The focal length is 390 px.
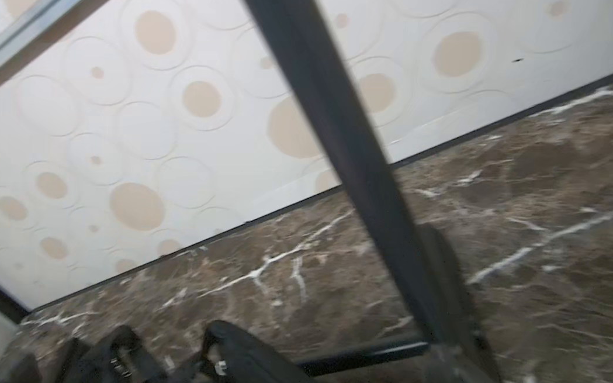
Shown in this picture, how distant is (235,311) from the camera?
54.4cm

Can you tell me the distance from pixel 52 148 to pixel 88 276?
1.007ft

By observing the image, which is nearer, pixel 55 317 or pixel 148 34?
pixel 148 34

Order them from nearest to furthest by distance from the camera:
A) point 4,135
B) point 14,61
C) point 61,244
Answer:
1. point 14,61
2. point 4,135
3. point 61,244

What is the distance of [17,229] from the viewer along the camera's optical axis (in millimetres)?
696

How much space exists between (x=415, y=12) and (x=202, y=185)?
1.311 feet

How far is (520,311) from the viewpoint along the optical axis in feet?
1.325

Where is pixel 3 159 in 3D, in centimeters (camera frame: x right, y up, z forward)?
(-52.7, 4.9, 59.5)

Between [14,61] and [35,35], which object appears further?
[14,61]

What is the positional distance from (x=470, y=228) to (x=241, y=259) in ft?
1.018

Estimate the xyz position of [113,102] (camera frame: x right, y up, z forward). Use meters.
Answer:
(-0.297, 0.126, 0.548)

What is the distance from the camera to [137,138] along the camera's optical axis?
23.23 inches

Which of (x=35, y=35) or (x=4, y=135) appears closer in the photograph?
(x=35, y=35)

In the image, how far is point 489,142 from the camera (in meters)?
0.552

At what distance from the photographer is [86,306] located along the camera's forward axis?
708mm

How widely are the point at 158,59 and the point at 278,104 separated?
18.4cm

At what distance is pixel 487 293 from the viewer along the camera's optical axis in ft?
1.398

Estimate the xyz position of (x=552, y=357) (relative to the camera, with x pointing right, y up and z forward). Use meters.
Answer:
(0.189, -0.120, 0.371)

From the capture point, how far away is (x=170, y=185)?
2.135 feet

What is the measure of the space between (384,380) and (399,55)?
14.24 inches

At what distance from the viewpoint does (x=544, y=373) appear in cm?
36.6

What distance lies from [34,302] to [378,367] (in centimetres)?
80.4

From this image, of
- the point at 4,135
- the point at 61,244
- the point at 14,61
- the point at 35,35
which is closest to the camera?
the point at 35,35
